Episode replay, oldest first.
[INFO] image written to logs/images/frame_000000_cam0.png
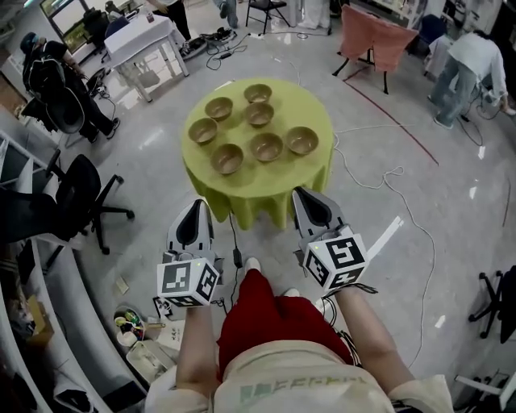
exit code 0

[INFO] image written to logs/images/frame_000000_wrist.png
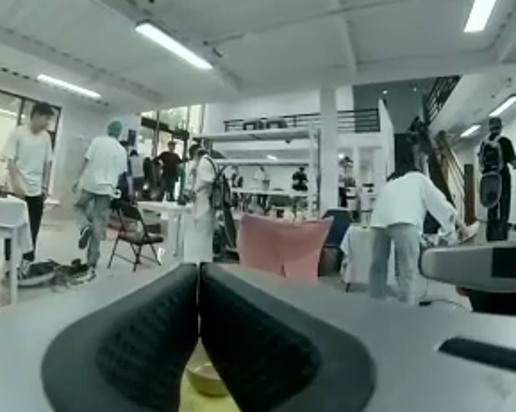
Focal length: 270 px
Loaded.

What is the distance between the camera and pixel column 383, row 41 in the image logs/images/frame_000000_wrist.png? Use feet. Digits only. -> 10.2
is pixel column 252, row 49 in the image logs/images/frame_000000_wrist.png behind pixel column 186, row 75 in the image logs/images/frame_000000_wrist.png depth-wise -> No.
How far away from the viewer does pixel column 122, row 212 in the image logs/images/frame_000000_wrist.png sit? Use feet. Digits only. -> 9.1
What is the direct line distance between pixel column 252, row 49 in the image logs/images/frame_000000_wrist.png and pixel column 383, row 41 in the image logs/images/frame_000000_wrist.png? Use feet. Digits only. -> 5.8
